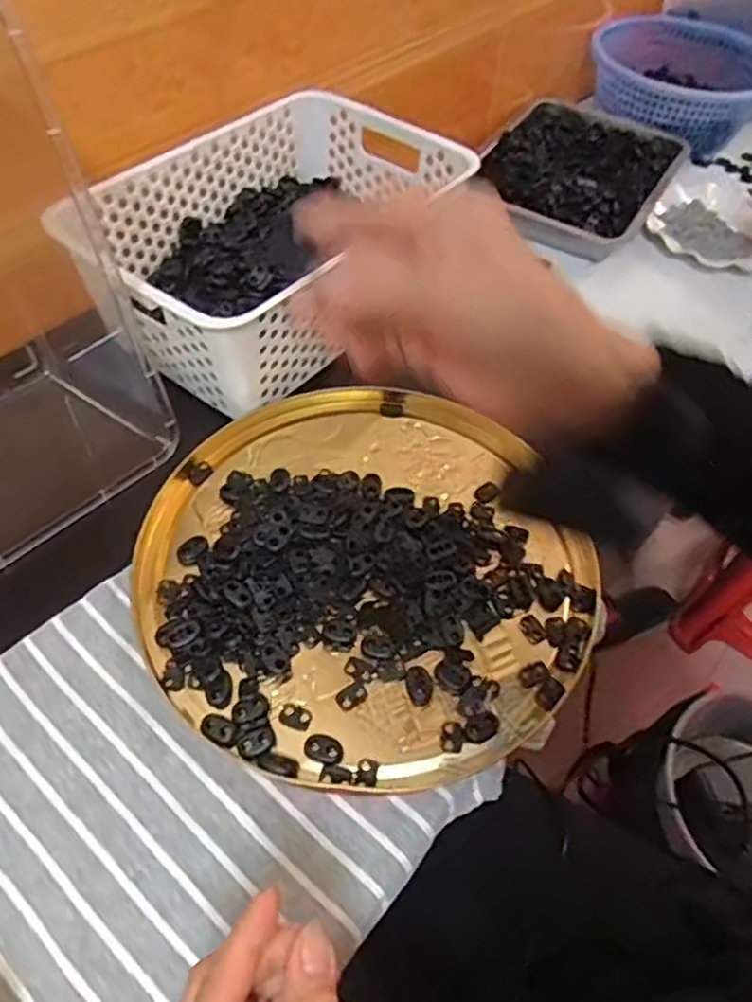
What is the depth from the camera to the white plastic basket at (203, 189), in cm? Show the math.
Edge pixels: (158, 373), (442, 136)
True size parallel to the image plane: about 31.2 cm
Apparent size = sqrt((442 - 158)^2 + (373 - 136)^2) = 370 px
Focal length: about 680 px
Depth = focal length * true size / apparent size = 680 * 31.2 / 370 = 57.3 cm
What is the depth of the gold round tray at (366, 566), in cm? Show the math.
Edge pixels: (131, 589), (601, 589)
True size parallel to the image plane: about 31.1 cm
Apparent size = 601 - 131 = 470 px
Depth = focal length * true size / apparent size = 680 * 31.1 / 470 = 45.0 cm
